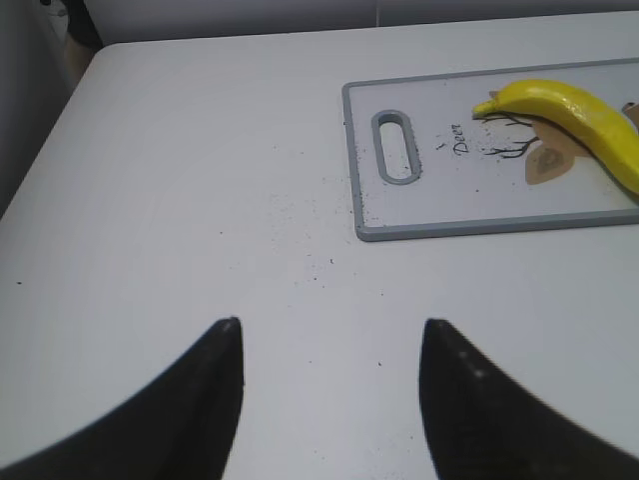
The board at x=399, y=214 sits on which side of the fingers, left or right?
Right

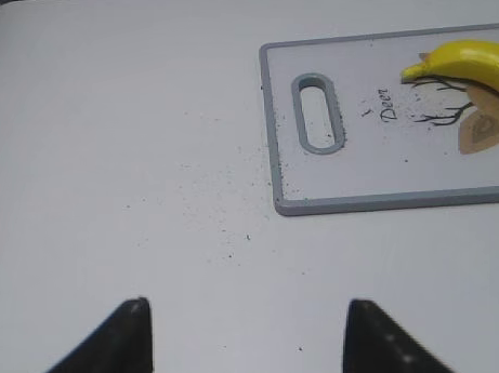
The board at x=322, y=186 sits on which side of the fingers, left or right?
Right

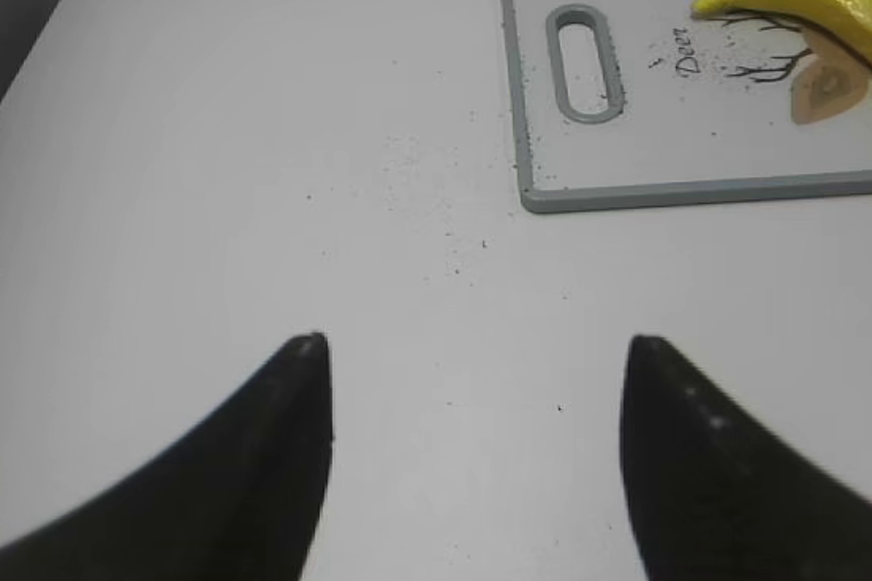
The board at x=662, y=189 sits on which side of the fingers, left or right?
Right

